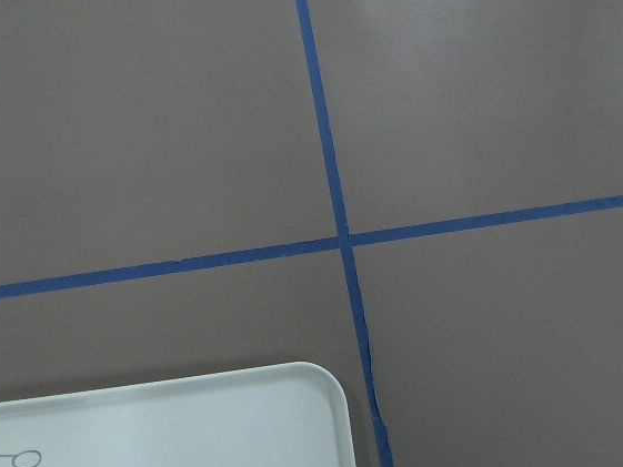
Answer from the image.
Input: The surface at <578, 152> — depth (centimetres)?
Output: 45.7
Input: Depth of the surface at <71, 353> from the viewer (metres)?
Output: 0.378
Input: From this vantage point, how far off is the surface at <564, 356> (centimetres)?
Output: 41.6
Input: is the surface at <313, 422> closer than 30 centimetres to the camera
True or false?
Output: false
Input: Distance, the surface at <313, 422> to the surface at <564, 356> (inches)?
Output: 8.1
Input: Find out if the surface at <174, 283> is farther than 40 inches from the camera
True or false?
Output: false
